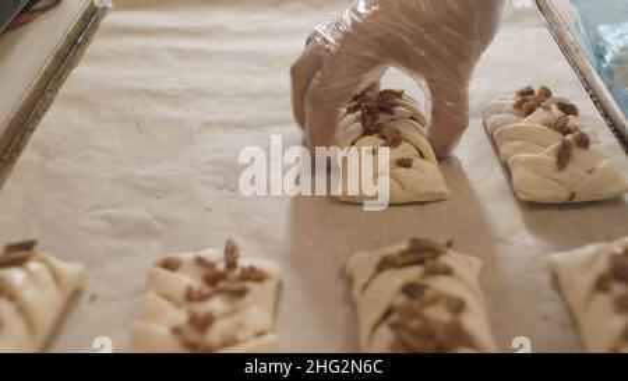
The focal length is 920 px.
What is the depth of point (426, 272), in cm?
51.6
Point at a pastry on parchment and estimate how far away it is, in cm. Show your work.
Pixel: (419, 300)
Edge pixels: (349, 275), (487, 320)
Apparent size = √((487 - 349)² + (320 - 275)²) = 145 px
Physical size ≈ 8.0 cm
Distance from the camera = focal length · physical size / apparent size = 920 · 8.0 / 145 = 50.8 cm
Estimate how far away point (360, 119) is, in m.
0.639
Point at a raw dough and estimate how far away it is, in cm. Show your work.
Pixel: (210, 304)
Edge pixels: (141, 314), (278, 293)
Apparent size = √((278 - 141)² + (314 - 293)²) = 139 px
Physical size ≈ 7.8 cm
Distance from the camera = focal length · physical size / apparent size = 920 · 7.8 / 139 = 51.6 cm
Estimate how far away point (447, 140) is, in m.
0.634
